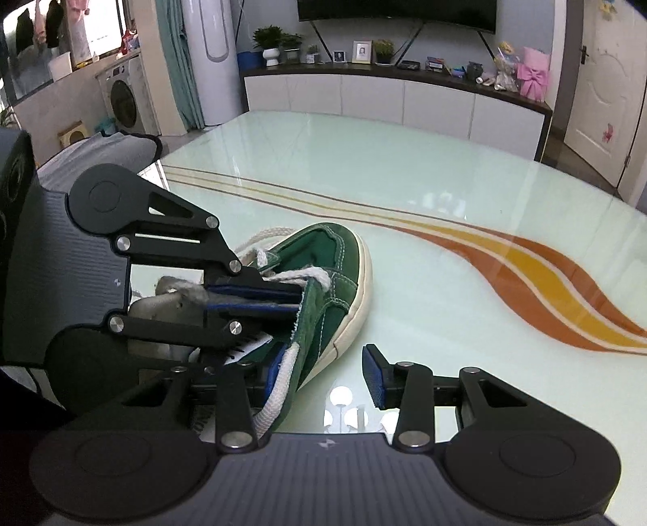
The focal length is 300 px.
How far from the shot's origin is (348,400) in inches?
8.35

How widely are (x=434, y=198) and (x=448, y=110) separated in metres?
1.52

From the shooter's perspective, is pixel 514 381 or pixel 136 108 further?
pixel 136 108

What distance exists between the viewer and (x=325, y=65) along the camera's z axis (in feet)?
5.66

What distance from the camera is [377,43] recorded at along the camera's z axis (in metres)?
1.61

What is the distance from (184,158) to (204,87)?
2.01 metres

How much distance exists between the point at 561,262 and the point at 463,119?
62.27 inches

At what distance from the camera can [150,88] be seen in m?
1.97

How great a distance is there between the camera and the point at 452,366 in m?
0.23

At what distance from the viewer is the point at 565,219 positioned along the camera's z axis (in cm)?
35.8

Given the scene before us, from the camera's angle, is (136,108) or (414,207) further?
(136,108)

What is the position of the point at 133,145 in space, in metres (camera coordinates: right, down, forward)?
(-0.726, -0.508, 0.892)

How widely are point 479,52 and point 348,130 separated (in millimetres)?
1697

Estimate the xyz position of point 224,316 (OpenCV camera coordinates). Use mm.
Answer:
(-56, 21, 161)

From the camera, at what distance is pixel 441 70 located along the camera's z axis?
1.56 metres

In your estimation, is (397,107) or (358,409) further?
(397,107)

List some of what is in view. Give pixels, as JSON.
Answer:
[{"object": "lace", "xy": [283, 376]}]

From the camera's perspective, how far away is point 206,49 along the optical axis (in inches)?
66.44
